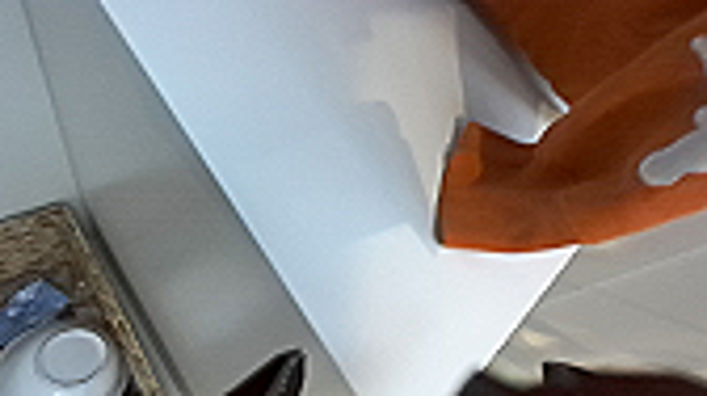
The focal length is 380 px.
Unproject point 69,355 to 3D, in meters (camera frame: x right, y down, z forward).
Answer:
(-0.401, 0.212, 0.538)

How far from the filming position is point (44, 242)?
0.592m

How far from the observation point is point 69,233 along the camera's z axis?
22.59 inches

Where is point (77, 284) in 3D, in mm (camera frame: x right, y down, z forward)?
(-438, 123, 608)

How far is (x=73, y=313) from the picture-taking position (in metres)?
0.598

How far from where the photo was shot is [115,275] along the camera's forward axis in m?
0.597

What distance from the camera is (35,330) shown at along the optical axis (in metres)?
0.555

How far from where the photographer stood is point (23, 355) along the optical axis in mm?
526

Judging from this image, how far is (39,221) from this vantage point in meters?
0.571

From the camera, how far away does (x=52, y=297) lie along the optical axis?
586mm

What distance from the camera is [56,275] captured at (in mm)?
607
